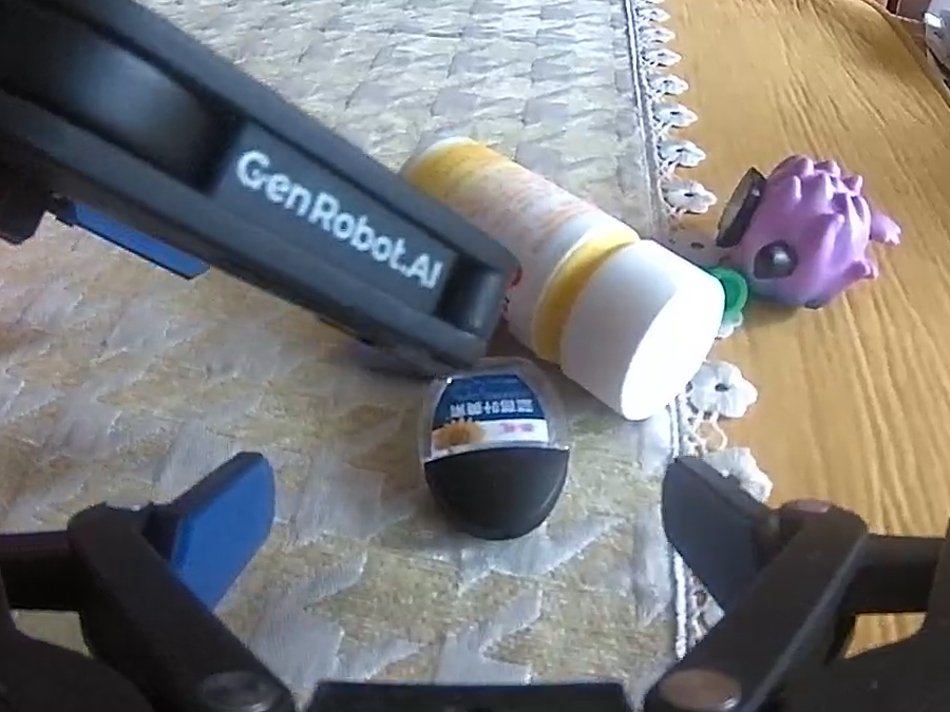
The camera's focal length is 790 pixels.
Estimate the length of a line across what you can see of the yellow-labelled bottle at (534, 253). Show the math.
Actual size: about 10.9 cm
Edge pixels: (407, 164), (698, 367)
Size in the image = sqrt((698 - 407)^2 + (367 - 164)^2) = 355 px
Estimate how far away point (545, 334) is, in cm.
21.3
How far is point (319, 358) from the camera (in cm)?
24.3
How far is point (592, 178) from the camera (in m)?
0.320
